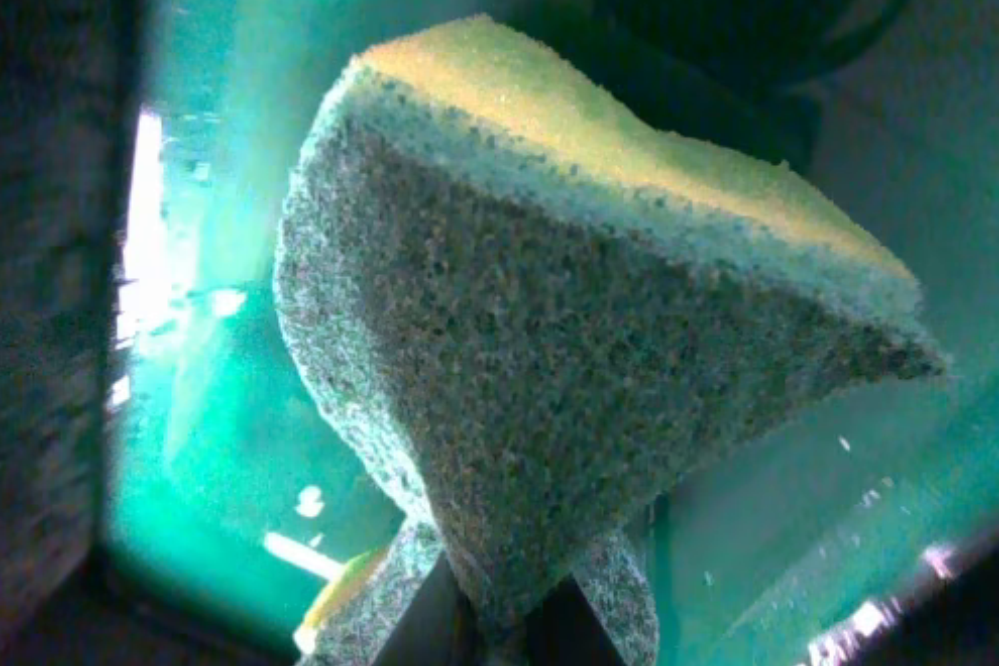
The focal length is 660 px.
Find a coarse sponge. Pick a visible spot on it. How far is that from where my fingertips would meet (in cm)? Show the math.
Where the fingertips would meet: at (491, 585), depth ≈ 9.5 cm
Coarse sponge: at (535, 352), depth ≈ 6.7 cm
Ahead = object depth - fingertip depth = 6.7 - 9.5 = -2.8 cm
Right of the fingertips ≈ 0.5 cm
Down from the fingertips ≈ -3.4 cm
Straight-line distance = √(ahead² + right² + down²) = √((-2.8)² + 0.5² + (-3.4)²) = 4.4 cm
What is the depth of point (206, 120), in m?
0.11
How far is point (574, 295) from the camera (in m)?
0.06
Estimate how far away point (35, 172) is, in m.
0.10
